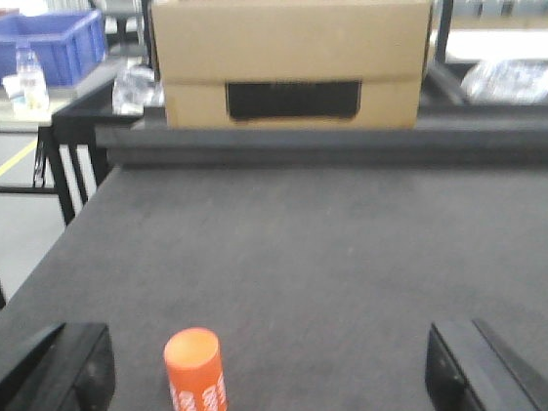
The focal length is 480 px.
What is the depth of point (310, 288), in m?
0.596
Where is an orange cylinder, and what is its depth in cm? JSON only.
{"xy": [195, 380], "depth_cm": 39.5}
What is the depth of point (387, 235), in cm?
69.8
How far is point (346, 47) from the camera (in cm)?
82.2
